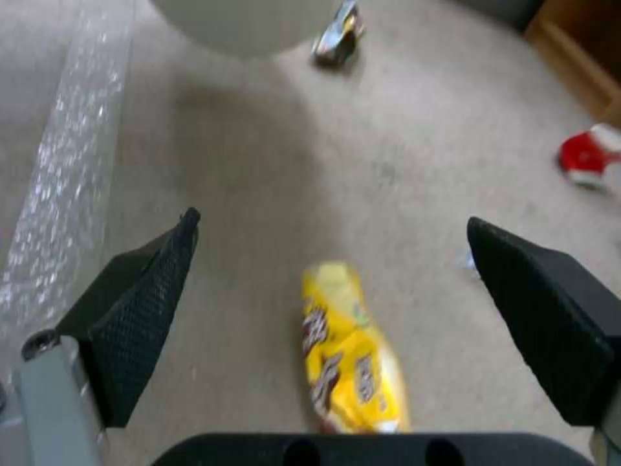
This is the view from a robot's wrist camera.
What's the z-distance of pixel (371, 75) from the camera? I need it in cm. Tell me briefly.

45.9 centimeters from the camera.

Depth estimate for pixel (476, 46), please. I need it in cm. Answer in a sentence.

Pixel (476, 46) sits about 72.0 centimeters away.

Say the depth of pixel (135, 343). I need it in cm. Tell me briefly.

About 8.1 centimeters.

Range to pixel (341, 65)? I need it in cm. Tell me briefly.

44.3 centimeters.

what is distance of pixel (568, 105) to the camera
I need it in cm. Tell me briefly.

Around 76.5 centimeters.

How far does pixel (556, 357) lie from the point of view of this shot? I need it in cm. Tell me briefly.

Estimated at 7.9 centimeters.

